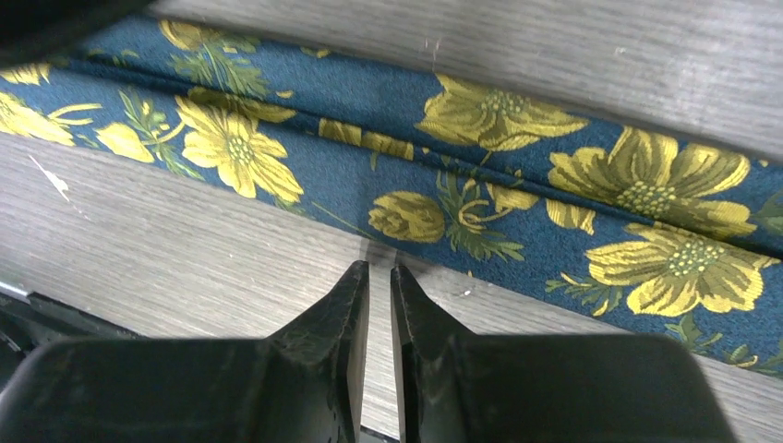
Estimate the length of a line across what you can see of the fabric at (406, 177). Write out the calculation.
Real span ≈ 5.2 cm
Endpoints: (385, 243), (439, 75)
Span in the image = sqrt((439 - 385)^2 + (243 - 75)^2) = 176 px
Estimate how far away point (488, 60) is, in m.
0.102
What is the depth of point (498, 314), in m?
0.147
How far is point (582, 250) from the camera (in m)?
0.105
